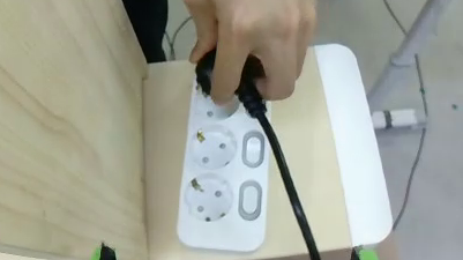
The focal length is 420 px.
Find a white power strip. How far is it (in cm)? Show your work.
Position in the image: (222, 215)
Endpoints: (219, 250), (232, 104)
Apparent size = sqrt((232 - 219)^2 + (250 - 104)^2) = 147 px
True size: about 12.2 cm
Depth = focal length * true size / apparent size = 420 * 12.2 / 147 = 34.9 cm
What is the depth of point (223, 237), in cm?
31.4
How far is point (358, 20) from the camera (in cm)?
151.1
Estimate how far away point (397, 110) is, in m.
1.357
